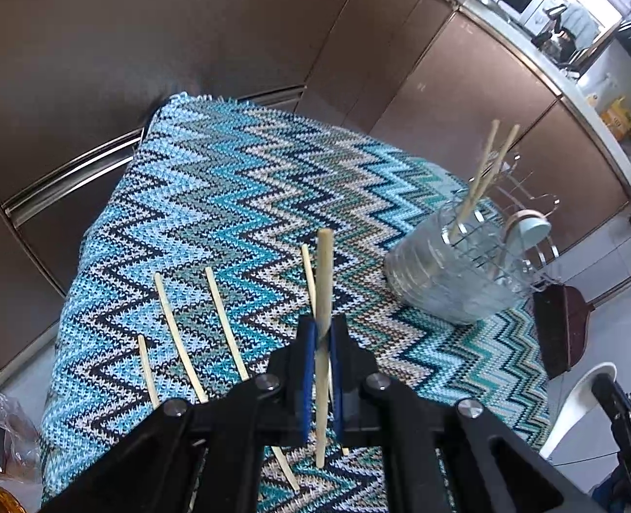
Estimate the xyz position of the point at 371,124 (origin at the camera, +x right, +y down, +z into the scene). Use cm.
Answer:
(22.2, -52.3, 109.1)

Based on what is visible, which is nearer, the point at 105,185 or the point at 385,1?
the point at 105,185

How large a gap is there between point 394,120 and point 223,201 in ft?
3.283

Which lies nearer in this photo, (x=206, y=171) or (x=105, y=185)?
(x=206, y=171)

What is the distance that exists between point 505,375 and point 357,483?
0.249m

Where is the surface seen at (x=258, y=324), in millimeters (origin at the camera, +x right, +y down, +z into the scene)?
(-47, 56, 240)

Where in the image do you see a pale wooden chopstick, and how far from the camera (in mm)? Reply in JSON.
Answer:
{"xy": [325, 307], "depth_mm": 125}

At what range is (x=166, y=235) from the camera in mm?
242

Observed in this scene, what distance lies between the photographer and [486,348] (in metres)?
0.322

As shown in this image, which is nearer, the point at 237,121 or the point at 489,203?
the point at 237,121

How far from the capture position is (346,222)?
329 mm

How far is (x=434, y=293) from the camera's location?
276mm

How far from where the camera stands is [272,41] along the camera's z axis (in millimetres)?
371

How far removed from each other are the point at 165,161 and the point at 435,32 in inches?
38.52

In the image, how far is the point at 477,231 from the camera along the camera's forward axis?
231 millimetres

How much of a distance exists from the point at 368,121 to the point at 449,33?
18.42 inches

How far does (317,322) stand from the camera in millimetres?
123

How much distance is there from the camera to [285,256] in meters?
0.280
